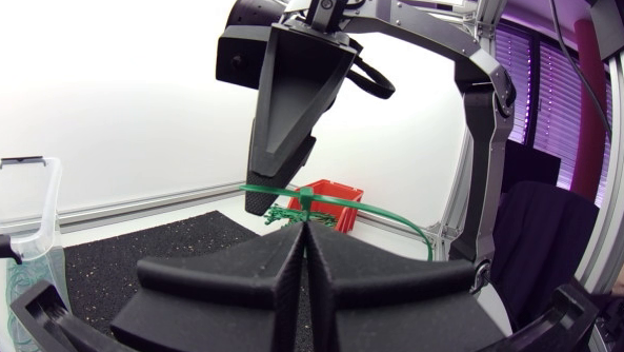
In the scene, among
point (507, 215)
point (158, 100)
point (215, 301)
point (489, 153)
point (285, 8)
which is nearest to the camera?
point (215, 301)

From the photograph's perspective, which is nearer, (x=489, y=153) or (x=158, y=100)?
(x=489, y=153)

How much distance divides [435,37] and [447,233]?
635 millimetres

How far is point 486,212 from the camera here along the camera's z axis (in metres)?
0.27

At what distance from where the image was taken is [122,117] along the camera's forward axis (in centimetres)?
42.7

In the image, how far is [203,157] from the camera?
697 millimetres

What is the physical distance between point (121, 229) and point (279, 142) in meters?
0.55

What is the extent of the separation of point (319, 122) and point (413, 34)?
2.230 ft

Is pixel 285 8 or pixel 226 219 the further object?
pixel 226 219

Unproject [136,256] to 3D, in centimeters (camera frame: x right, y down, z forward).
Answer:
(-33.0, 15.9, 34.4)

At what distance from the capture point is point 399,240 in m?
0.70

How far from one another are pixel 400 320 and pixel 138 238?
21.19 inches

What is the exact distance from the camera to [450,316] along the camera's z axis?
0.03 metres

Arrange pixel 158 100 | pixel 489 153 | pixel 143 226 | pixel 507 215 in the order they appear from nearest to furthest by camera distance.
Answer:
1. pixel 489 153
2. pixel 143 226
3. pixel 158 100
4. pixel 507 215

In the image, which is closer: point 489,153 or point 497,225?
point 489,153

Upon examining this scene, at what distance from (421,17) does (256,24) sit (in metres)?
0.18

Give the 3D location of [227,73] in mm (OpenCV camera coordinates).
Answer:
(-68, -83, 173)

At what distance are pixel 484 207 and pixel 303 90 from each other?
0.969ft

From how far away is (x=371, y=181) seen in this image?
32.02 inches

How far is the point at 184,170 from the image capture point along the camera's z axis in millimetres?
646

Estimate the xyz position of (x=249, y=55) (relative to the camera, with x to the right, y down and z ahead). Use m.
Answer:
(-0.047, -0.091, 0.161)

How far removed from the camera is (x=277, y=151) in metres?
0.12

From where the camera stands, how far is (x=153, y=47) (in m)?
0.43
